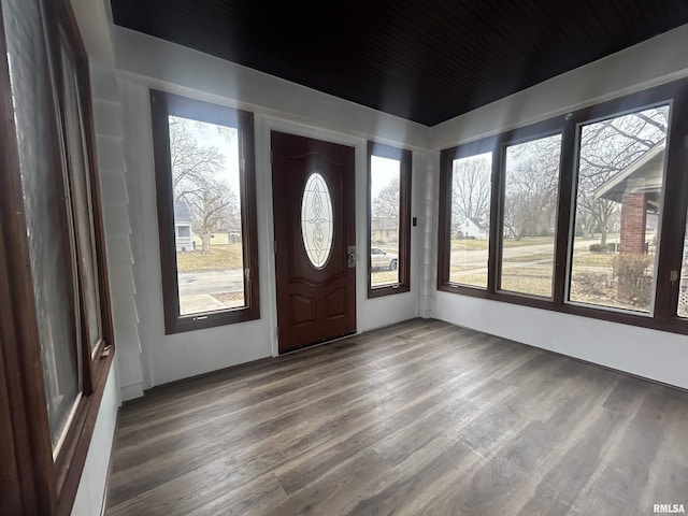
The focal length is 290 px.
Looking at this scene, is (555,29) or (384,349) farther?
(384,349)

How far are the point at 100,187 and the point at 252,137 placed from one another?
1.30 meters

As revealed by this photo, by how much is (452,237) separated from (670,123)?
223 centimetres

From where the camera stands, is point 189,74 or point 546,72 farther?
point 546,72

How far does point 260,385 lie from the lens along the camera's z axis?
2475 millimetres

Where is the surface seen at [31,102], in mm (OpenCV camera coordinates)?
(-1082, -538, 995)

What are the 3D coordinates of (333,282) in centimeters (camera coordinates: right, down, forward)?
(-12, 29, 344)

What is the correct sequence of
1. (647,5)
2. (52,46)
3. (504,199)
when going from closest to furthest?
1. (52,46)
2. (647,5)
3. (504,199)

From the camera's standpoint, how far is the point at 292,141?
302 cm

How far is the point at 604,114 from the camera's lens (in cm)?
265

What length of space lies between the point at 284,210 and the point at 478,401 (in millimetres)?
2452

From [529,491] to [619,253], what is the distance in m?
2.36

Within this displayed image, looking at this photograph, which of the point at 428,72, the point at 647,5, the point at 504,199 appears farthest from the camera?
the point at 504,199

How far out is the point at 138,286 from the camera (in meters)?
2.34

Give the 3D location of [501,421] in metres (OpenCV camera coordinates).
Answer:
(1.08, 1.13, 1.97)

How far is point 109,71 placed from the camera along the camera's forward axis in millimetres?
2035

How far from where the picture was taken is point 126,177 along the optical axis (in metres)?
2.23

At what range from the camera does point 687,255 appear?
7.53 ft

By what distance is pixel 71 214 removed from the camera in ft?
4.40

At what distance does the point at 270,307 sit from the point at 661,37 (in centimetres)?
403

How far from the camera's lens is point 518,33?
2.23 metres

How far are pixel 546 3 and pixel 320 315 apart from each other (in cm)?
324

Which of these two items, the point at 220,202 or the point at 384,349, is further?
the point at 384,349
